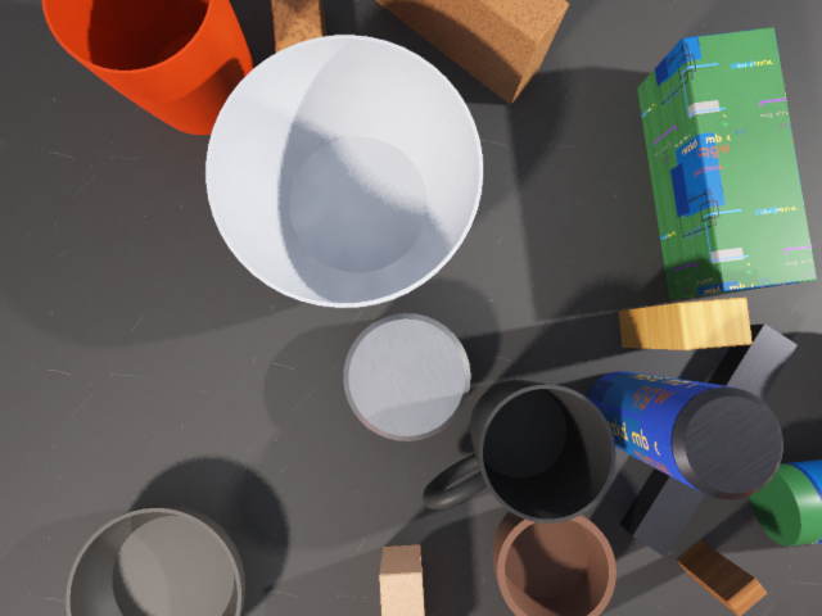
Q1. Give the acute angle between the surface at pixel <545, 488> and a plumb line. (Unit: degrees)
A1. 2

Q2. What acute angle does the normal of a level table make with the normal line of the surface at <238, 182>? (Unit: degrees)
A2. 74

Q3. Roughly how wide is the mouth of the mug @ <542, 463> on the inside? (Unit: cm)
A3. 7.3

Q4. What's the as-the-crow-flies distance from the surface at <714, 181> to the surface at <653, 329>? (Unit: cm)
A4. 9.7

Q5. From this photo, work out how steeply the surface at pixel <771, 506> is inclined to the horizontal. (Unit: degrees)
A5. 90

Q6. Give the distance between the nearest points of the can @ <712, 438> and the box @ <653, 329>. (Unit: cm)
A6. 1.7

